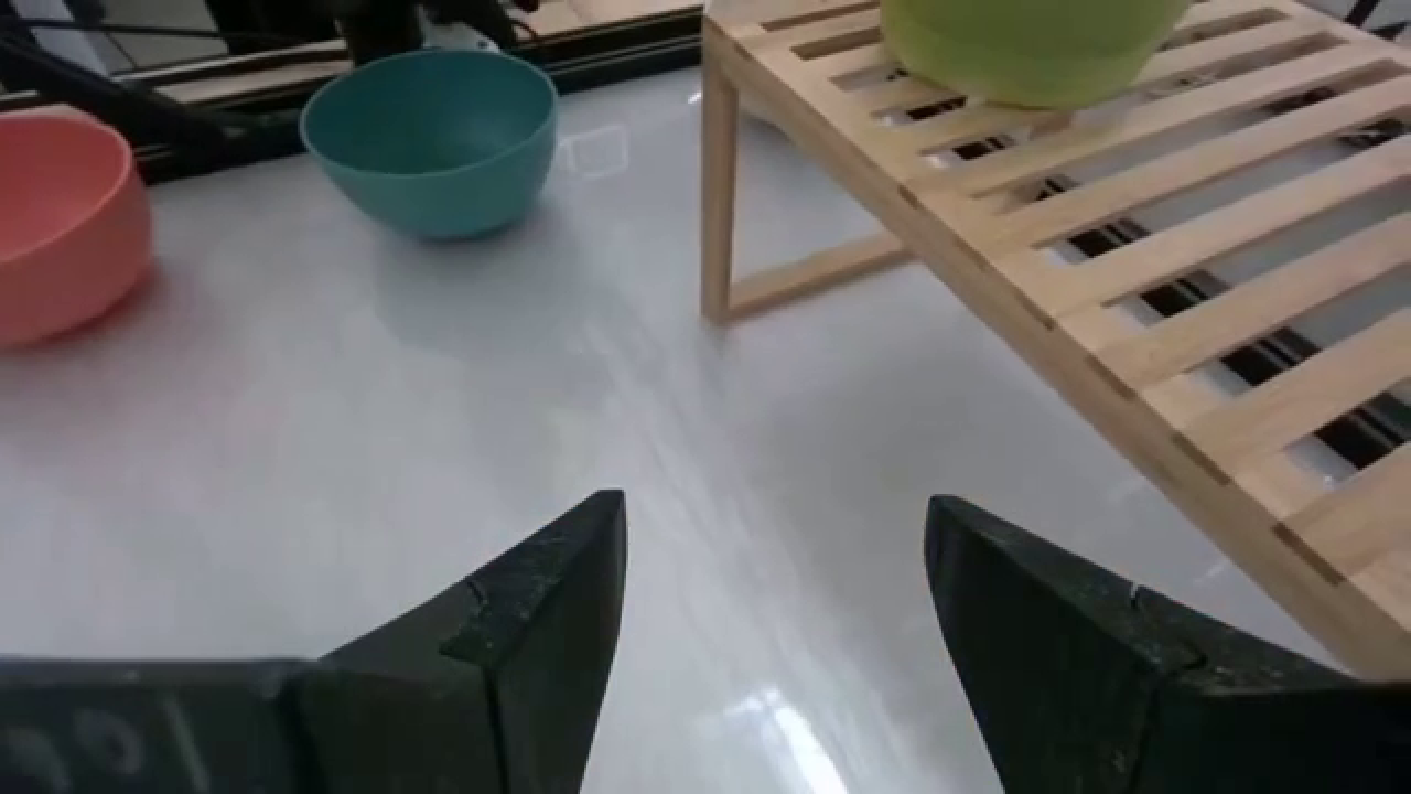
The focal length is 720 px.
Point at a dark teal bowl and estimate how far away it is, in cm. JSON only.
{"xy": [428, 129], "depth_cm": 50.3}
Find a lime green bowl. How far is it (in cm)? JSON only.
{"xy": [1041, 54], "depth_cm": 23.3}
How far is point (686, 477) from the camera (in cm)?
37.4
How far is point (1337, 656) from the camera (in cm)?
15.6
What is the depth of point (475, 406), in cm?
40.1
